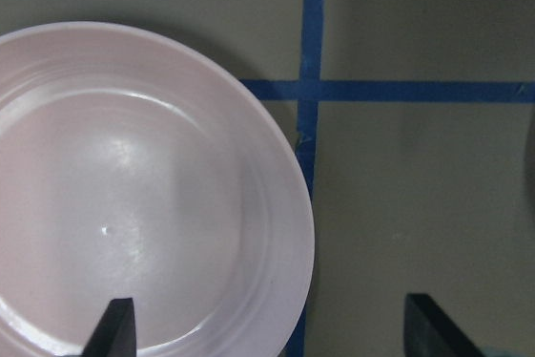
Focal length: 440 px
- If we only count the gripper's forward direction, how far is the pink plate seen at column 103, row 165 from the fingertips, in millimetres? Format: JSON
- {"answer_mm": 67}
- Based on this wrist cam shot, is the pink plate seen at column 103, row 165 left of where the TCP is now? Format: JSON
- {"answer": true}
